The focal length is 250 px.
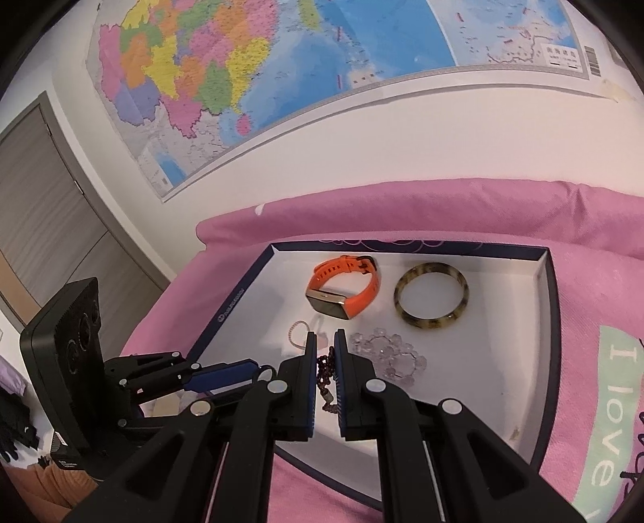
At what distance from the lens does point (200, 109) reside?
286mm

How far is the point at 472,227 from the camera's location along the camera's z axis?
0.702 feet

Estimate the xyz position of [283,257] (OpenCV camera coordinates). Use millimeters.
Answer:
(-50, -26, 306)

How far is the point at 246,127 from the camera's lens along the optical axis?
0.29 m

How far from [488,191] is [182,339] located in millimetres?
413

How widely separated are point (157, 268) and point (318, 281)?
4.560ft

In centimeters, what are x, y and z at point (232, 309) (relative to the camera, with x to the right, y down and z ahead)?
(-10.3, 3.6, 26.5)

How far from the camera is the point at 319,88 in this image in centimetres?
20.5

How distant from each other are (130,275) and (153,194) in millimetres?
781

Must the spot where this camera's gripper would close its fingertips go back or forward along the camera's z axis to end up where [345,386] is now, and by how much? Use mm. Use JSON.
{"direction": "back", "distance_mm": 48}

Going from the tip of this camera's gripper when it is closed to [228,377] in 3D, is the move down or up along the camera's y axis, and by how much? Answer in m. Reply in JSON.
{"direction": "down", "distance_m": 0.038}

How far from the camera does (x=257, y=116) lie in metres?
0.27

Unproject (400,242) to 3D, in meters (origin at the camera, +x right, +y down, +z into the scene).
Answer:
(0.066, -0.031, 0.203)

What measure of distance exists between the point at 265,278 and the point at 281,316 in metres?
0.07

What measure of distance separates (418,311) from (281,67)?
287 millimetres

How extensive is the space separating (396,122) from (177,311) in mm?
421

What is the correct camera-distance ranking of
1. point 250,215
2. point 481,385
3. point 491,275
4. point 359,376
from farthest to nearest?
point 250,215, point 491,275, point 481,385, point 359,376

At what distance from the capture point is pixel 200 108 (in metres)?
0.28

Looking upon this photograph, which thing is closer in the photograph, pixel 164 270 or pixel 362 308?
pixel 362 308

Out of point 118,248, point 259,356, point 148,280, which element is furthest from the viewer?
point 148,280

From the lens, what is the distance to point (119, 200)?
0.90 m

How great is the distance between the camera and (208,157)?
0.37 meters

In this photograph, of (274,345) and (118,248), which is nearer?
(274,345)

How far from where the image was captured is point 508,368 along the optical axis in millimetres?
118

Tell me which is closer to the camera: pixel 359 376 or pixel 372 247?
pixel 359 376

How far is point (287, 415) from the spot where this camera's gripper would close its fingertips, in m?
0.06

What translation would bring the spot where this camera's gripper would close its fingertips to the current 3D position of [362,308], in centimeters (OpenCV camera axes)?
(3.2, -1.1, 7.4)
